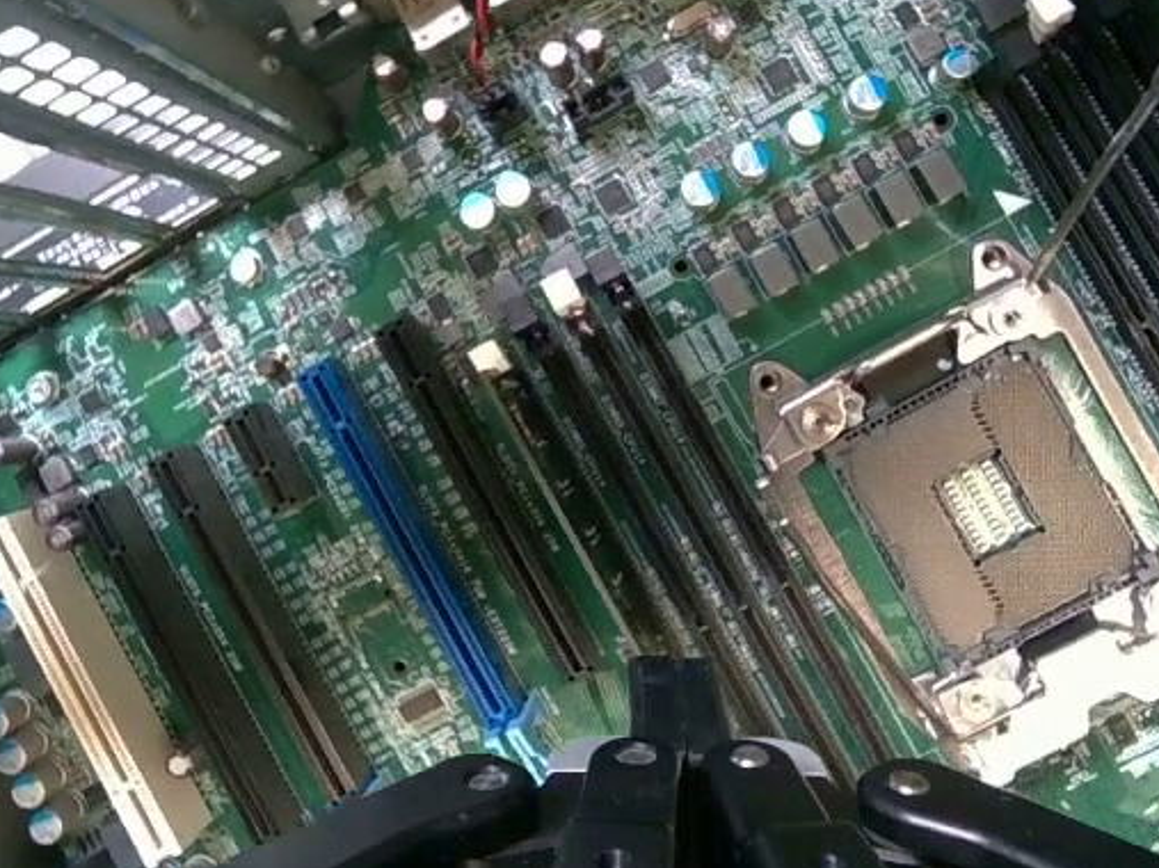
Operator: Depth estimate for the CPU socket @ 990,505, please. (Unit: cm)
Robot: about 20 centimetres
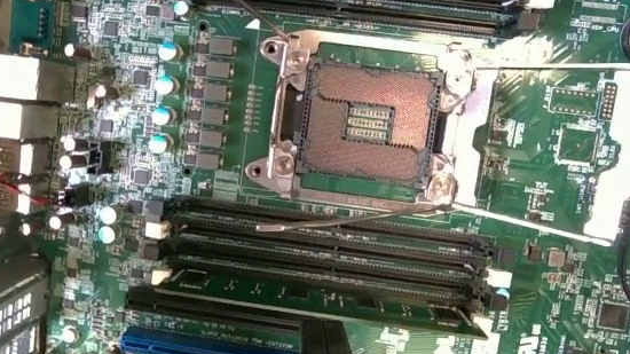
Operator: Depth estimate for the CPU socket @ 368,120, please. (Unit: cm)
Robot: about 20 centimetres
